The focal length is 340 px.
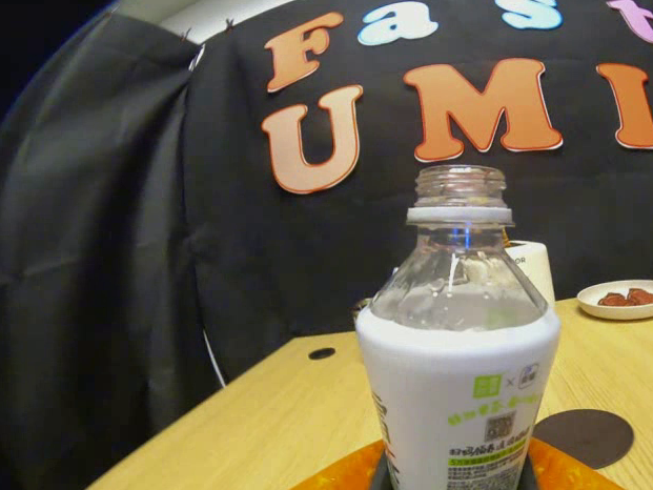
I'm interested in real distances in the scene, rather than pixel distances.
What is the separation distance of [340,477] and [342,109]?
0.86 m

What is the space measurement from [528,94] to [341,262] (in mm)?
639

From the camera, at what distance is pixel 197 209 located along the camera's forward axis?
3.176ft

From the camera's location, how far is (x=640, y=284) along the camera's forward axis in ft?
1.45

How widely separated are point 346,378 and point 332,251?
42.5 cm

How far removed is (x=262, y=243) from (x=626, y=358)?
852 millimetres

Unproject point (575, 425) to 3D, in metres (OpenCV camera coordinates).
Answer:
(0.193, 0.171, 0.189)

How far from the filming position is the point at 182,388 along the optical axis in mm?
763

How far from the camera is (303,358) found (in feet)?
1.96

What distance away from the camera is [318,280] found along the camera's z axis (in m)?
0.86

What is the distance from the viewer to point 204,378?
0.84 meters

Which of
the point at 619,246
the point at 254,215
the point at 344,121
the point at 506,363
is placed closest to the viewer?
the point at 506,363

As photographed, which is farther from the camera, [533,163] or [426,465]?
[533,163]

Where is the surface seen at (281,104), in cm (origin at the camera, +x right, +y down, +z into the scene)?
(-16.1, -44.5, 89.7)

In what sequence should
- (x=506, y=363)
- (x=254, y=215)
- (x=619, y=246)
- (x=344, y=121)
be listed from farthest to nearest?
(x=254, y=215)
(x=344, y=121)
(x=619, y=246)
(x=506, y=363)

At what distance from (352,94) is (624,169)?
687 millimetres

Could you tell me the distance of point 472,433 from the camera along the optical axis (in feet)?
0.23

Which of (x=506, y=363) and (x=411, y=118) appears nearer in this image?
(x=506, y=363)

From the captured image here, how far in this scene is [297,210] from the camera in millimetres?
875

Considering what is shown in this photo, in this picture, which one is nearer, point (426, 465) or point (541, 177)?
point (426, 465)

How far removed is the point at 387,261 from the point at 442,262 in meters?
0.70

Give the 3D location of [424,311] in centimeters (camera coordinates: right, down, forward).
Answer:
(2.3, 1.9, 8.0)

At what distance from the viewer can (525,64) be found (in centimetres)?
63.0
